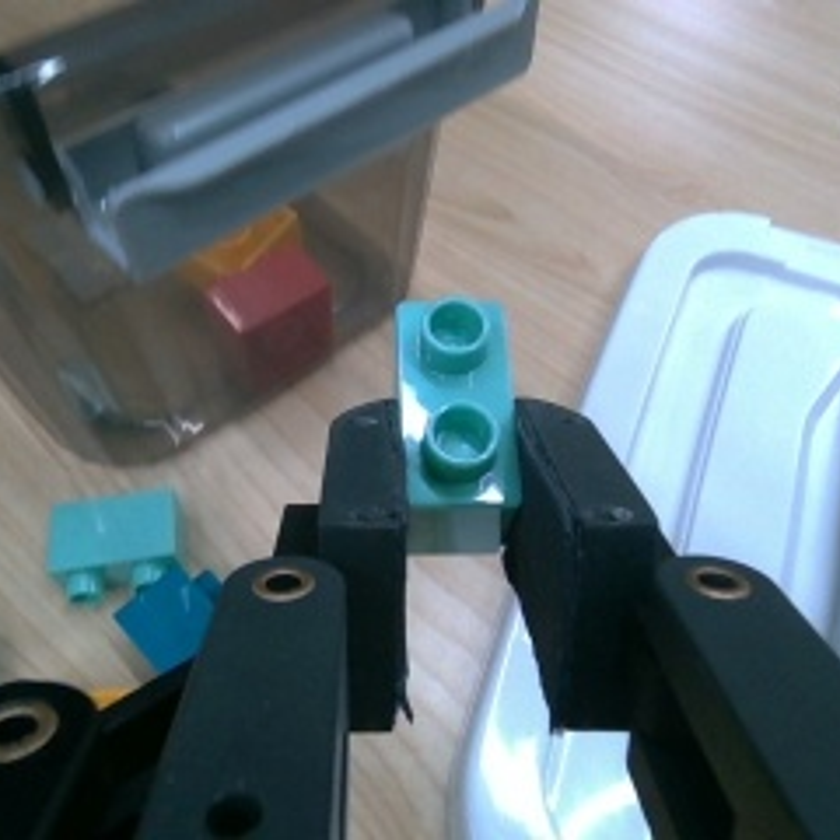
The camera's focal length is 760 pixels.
Suppose both were swapped for identical balls at the same spots. Which ball would appear tinier, the teal brick near x=113, y=533 or the blue brick near x=453, y=386? Answer: the teal brick
Which way would a fan aimed from the teal brick near x=113, y=533 at the blue brick near x=453, y=386 push the air, right or left as seen by the camera? Answer: right
Which should a helper touch first if told to work through the objects from right to left in this photo, the teal brick near x=113, y=533 or the blue brick near x=453, y=386? Answer: the blue brick
Which way should the container near x=190, y=120 slide to reach the nearer side edge of the photo, left or right? Answer: left
Hooking the container near x=190, y=120 and towing it leftward across the picture would take it which way, away from the centre or toward the centre? Answer: away from the centre
